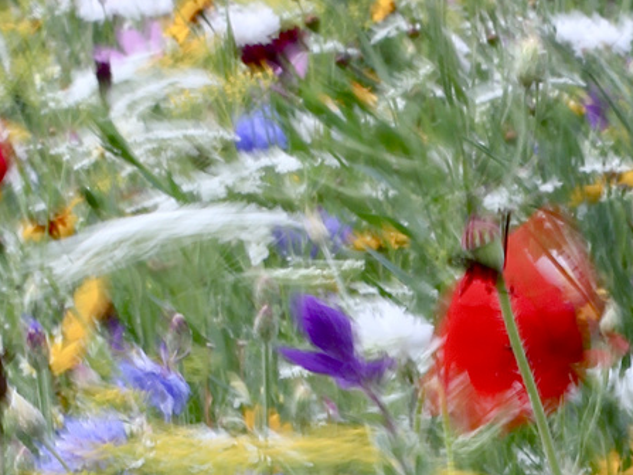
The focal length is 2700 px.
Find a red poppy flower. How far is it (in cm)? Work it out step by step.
Position in the image: (538, 319)
Endpoints: (455, 418), (582, 240)
Apparent size = √((582 − 455)² + (418 − 240)²) = 219 px
Actual size ≈ 4.8 cm
Depth = focal length × actual size / apparent size = 2700 × 4.8 / 219 = 59.2 cm
